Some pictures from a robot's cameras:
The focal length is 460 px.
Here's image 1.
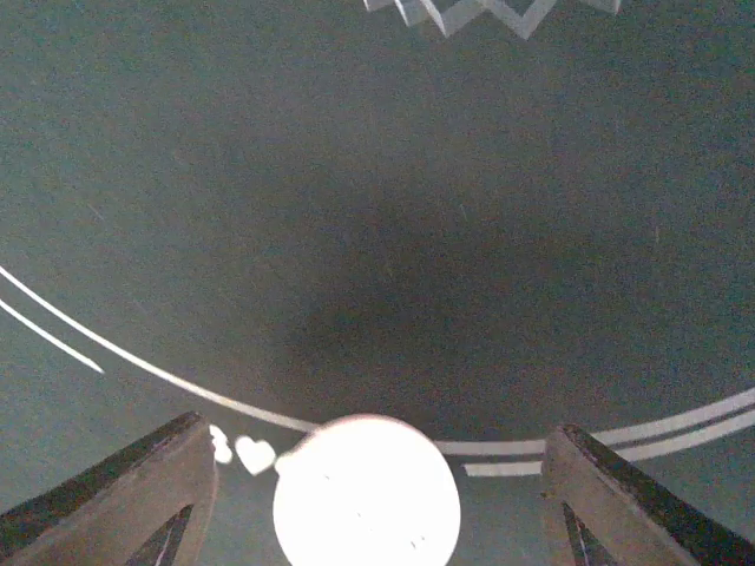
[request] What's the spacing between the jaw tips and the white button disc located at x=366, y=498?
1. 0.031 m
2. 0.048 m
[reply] 1
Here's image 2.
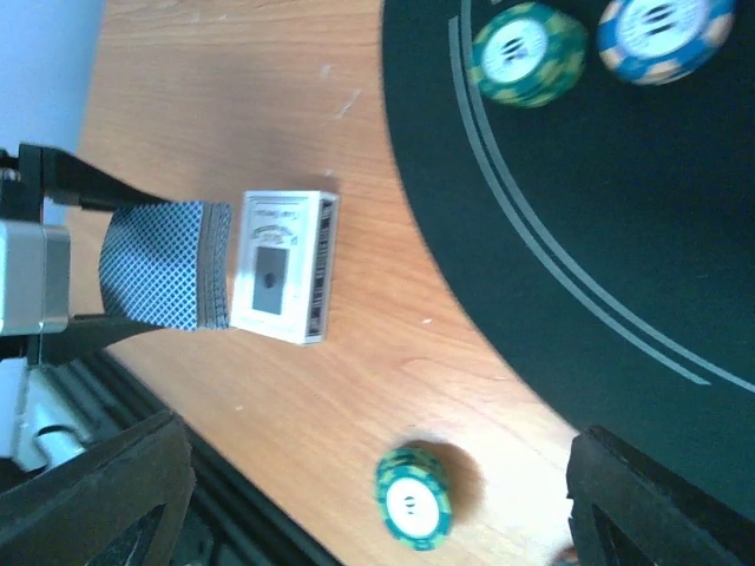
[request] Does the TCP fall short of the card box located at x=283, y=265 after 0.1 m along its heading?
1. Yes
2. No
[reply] 1
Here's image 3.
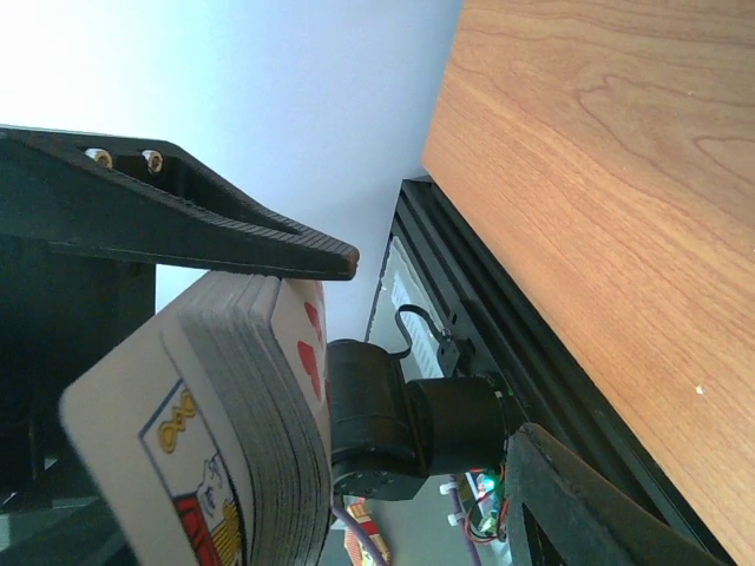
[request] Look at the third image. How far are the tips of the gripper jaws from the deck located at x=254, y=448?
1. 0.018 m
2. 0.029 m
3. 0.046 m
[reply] 2
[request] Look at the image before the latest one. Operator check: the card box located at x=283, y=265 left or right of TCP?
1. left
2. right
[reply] 1
